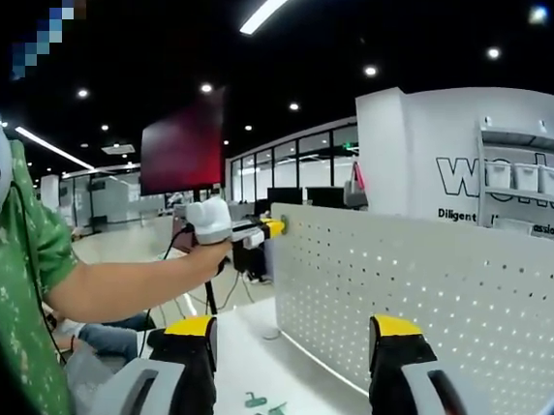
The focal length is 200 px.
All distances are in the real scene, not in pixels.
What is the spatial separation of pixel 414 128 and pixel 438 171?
2.202 feet

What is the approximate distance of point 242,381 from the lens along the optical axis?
0.32 metres

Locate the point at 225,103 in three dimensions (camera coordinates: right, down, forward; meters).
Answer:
(-0.173, -0.343, 0.593)

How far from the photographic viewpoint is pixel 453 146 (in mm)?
1691

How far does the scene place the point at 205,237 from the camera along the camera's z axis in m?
0.33

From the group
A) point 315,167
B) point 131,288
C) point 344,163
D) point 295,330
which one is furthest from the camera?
point 315,167

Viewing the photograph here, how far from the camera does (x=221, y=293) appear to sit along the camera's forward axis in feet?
7.38

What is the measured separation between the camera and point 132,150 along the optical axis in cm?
442.2

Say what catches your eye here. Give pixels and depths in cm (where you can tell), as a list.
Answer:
- white desk (260,370): 36.2 cm
- spare green hooks (273,414)

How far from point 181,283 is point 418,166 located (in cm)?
276.5

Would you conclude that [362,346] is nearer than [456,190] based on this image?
Yes

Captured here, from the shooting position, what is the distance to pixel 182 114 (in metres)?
0.69

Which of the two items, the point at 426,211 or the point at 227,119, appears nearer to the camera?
the point at 227,119

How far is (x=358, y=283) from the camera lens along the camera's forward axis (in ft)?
0.95

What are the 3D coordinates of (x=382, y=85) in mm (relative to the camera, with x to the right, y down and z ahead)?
(1472, -1830, 2310)

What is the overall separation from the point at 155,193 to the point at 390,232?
92.7cm

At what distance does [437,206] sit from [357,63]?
7.383 ft

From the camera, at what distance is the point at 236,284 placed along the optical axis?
2462 millimetres
